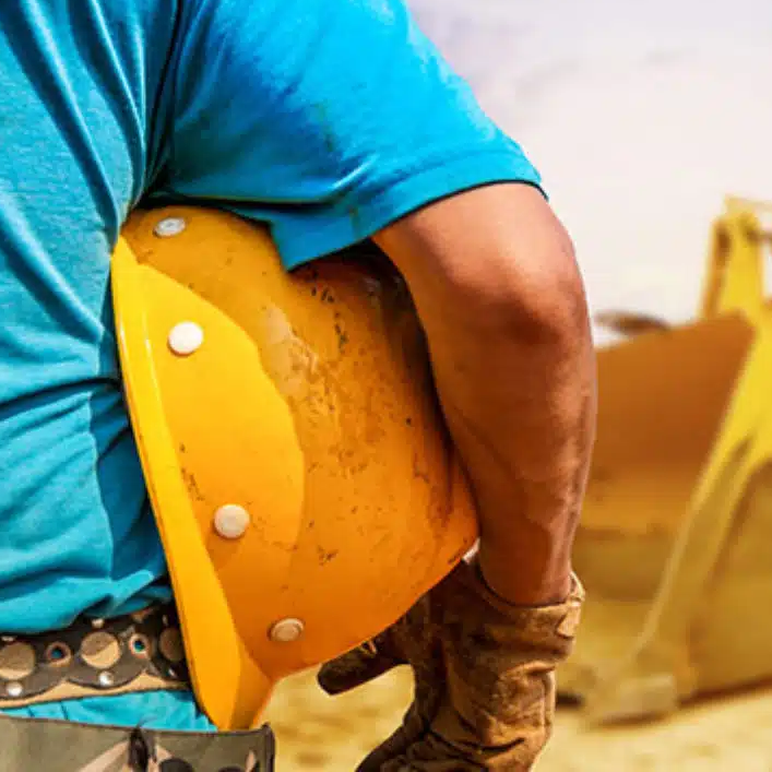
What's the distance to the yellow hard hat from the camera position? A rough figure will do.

88 cm

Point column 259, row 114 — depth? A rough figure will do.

87 cm

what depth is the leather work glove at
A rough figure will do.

101 cm

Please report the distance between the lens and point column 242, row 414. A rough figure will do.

88 cm

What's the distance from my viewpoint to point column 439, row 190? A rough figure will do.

86 cm

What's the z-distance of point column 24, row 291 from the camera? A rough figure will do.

84 cm

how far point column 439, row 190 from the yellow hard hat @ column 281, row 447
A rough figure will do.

15 cm

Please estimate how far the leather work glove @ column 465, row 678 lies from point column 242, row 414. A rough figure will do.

23 cm

